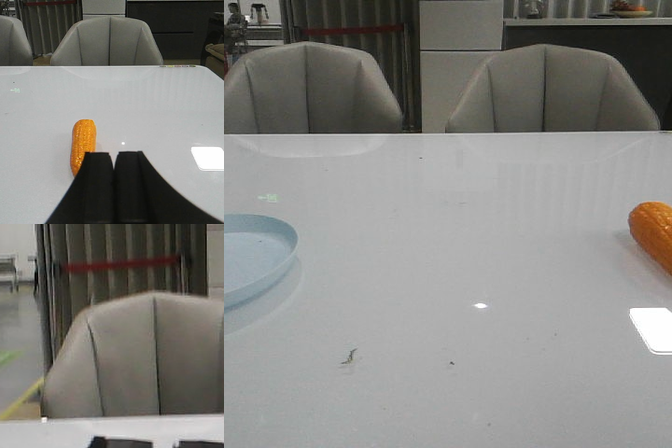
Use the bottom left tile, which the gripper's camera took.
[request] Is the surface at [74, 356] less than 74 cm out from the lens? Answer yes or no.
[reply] No
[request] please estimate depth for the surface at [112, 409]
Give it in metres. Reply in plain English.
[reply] In this image, the depth of the surface at [112, 409] is roughly 1.15 m.
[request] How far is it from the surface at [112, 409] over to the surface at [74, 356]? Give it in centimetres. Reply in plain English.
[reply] The real-world distance between the surface at [112, 409] and the surface at [74, 356] is approximately 14 cm.
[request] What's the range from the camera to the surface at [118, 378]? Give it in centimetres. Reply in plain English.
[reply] The range from the camera to the surface at [118, 378] is 116 cm.
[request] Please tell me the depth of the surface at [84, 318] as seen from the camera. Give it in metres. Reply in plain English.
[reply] Along the camera's viewing axis, the surface at [84, 318] is 1.18 m out.
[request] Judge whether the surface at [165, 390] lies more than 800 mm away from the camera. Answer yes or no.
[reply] Yes
